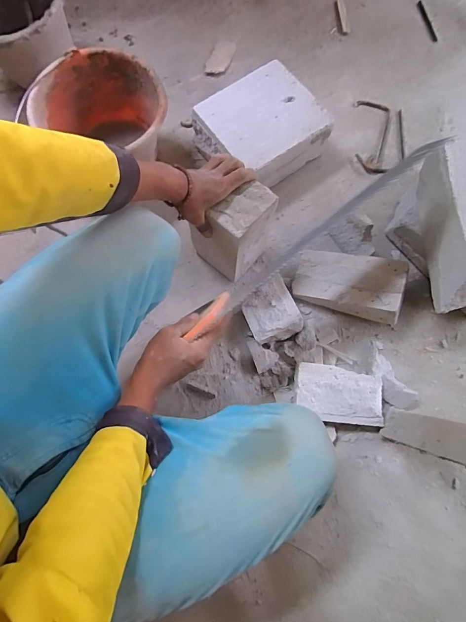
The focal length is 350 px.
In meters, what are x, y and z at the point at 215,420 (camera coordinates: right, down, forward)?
(-0.022, 0.135, 0.429)

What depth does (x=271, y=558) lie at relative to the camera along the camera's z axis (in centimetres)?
61.2

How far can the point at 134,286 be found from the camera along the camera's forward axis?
430 millimetres

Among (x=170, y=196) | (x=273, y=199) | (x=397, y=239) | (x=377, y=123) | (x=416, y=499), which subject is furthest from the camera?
(x=377, y=123)

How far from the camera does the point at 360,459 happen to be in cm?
64.4

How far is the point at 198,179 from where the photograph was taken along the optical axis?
50.3 cm

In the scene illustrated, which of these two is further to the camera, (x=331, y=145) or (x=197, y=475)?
(x=331, y=145)

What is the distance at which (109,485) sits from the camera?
33.6 cm

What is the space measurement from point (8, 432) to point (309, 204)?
0.677m

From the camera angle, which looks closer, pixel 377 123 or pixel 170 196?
pixel 170 196

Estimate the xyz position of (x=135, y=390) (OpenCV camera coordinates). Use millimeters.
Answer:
(-123, 101, 438)

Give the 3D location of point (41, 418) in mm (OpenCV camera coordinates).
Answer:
(-219, 122, 396)

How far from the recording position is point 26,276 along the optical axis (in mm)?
403

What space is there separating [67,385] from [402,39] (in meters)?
1.114

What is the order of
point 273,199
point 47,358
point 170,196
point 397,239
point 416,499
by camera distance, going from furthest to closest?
point 397,239
point 416,499
point 273,199
point 170,196
point 47,358

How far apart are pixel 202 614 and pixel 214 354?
1.449 ft

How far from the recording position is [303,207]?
30.24 inches

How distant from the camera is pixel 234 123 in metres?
0.692

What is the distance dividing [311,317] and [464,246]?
0.286 meters

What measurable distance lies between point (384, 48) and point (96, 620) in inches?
46.76

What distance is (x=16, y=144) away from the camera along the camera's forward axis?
0.924 ft

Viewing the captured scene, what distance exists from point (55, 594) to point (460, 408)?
705 mm

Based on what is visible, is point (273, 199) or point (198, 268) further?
point (198, 268)
